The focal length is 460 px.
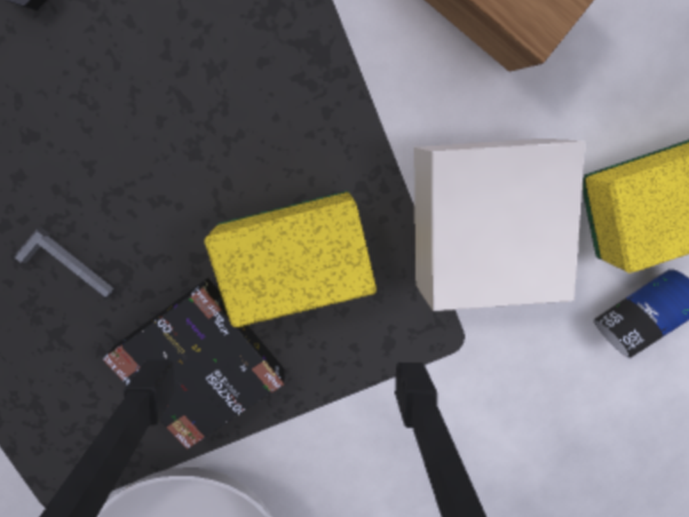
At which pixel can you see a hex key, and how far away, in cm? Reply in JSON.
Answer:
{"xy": [63, 256], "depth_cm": 30.1}

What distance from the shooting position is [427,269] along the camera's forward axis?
0.297 m

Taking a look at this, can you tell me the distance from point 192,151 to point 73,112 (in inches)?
3.11

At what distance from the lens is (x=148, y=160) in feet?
0.968

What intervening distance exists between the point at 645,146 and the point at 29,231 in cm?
42.3

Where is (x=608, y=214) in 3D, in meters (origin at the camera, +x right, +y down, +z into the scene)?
(0.168, -0.029, 0.304)

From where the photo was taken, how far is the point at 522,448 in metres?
0.383

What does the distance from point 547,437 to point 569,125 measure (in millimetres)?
241

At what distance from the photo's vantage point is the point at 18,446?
34.9cm

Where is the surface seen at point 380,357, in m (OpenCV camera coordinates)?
(0.027, 0.073, 0.350)

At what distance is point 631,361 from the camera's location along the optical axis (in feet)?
1.206

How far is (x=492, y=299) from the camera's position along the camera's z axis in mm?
291

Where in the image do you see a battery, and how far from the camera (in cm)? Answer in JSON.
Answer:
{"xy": [652, 311], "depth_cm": 32.3}

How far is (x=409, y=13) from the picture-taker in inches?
11.11

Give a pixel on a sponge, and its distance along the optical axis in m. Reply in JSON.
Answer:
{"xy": [290, 260], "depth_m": 0.280}

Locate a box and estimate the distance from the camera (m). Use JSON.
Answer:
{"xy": [203, 363], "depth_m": 0.318}

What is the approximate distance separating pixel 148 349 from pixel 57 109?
0.552 feet

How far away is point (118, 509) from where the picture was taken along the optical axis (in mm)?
344
